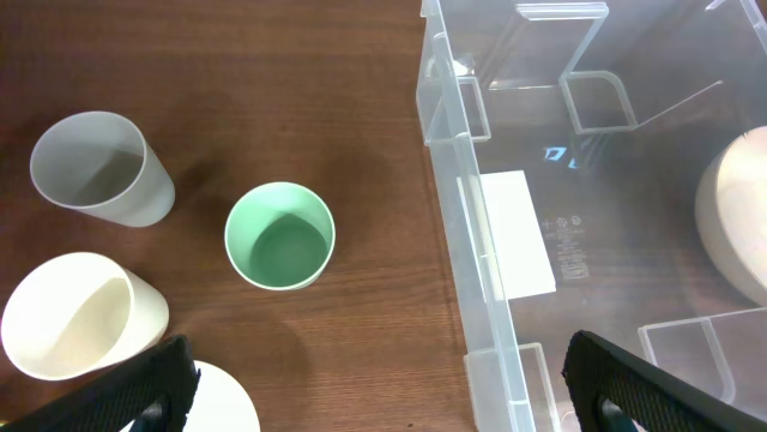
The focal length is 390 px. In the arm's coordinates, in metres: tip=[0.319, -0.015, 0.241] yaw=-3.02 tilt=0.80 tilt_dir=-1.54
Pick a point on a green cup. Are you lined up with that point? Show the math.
Green cup: pixel (281, 227)
Where the gripper would land, going straight down: (355, 355)
Gap right in the image ≈ -0.070 m
Gap up in the image ≈ 0.106 m
Image right, in the arm's axes = (cos(yaw), sin(yaw)) = (cos(-3.02), sin(-3.02)) = (-0.993, -0.121)
Image up, in the arm's axes = (-sin(yaw), cos(yaw)) = (0.121, -0.993)
Move = gap right * image right + gap up * image up = -0.070 * (-0.993, -0.121) + 0.106 * (0.121, -0.993) = (0.082, -0.097) m
Goal = tip + move = (0.319, -0.015) + (0.082, -0.097) = (0.401, -0.112) m
Distance to move = sqrt(0.082^2 + (-0.097)^2) = 0.127 m
Lined up (within 0.02 m)? 0.127 >= 0.02, so no
